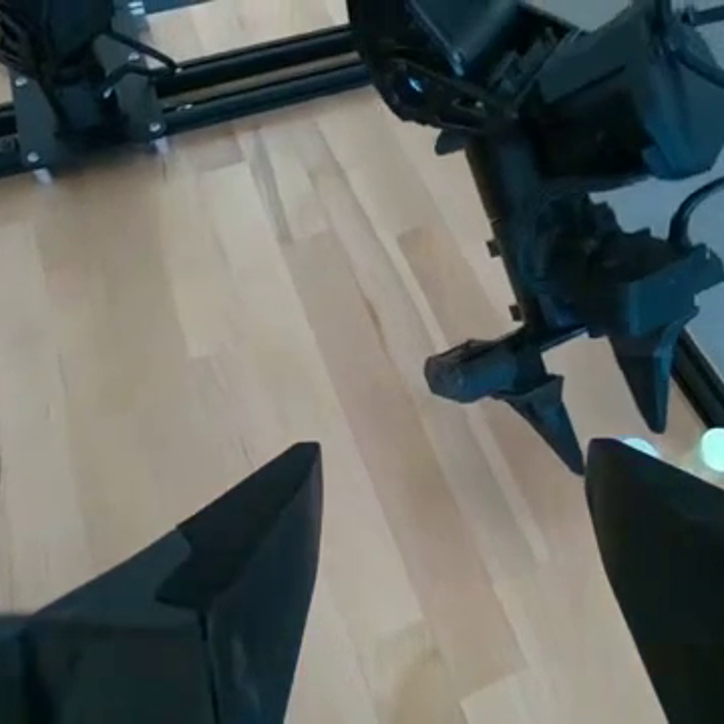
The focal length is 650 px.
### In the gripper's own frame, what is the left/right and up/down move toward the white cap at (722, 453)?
Right: 0.188 metres and down: 0.141 metres.

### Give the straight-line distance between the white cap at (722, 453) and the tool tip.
Approx. 0.348 metres.

